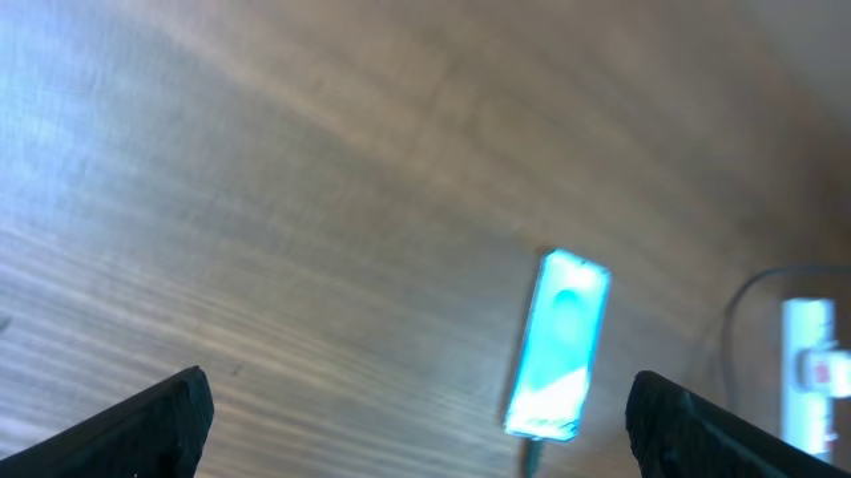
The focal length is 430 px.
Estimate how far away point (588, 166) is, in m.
0.38
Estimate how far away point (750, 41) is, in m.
0.52
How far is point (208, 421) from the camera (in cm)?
9.4
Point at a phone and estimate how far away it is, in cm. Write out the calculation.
Location: (572, 287)
Endpoints: (538, 438), (580, 258)
Apparent span = sqrt((580 - 538)^2 + (438 - 258)^2) = 185 px
Physical span ≈ 14.9 cm
Depth = focal length * physical span / apparent span = 430 * 14.9 / 185 = 34.6 cm
